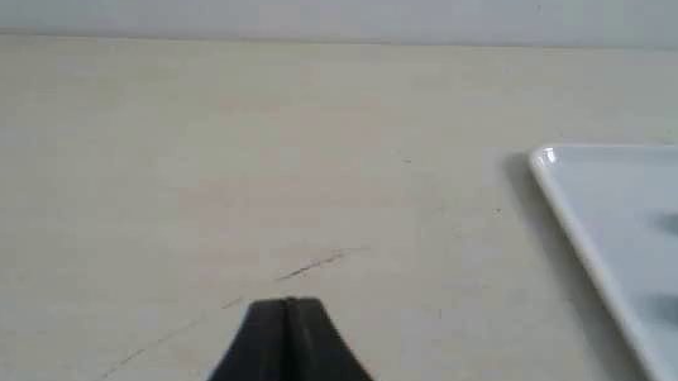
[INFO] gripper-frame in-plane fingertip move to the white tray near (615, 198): right by 9 in, down by 4 in
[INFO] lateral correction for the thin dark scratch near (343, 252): right
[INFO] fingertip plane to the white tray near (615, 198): 12 in
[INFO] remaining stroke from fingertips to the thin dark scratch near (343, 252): 10 in
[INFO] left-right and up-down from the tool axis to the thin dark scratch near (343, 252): right by 2 in, down by 4 in
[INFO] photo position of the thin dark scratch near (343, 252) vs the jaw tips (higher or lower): higher
